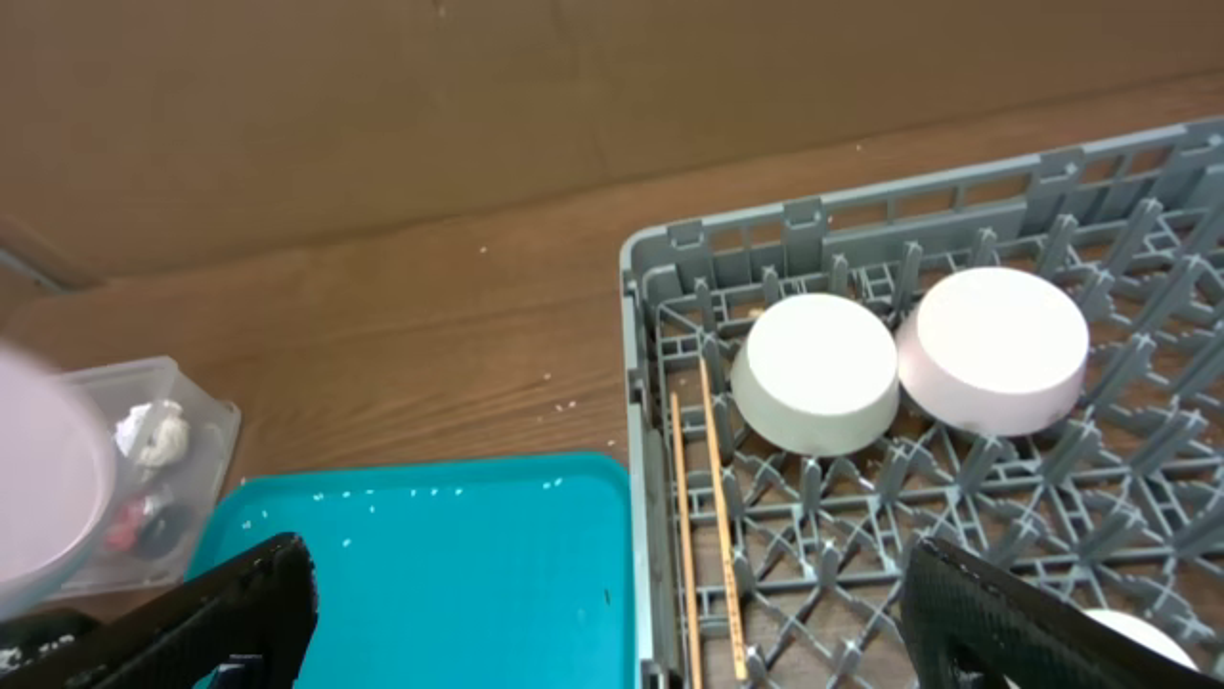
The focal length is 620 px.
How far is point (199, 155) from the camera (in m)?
0.695
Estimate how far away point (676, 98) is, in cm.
62.6
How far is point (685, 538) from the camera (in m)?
0.450
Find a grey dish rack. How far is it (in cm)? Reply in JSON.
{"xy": [1085, 500], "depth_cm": 39.9}
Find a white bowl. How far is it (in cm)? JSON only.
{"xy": [813, 372], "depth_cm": 41.2}
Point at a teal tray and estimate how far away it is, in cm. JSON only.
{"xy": [473, 552], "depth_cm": 50.4}
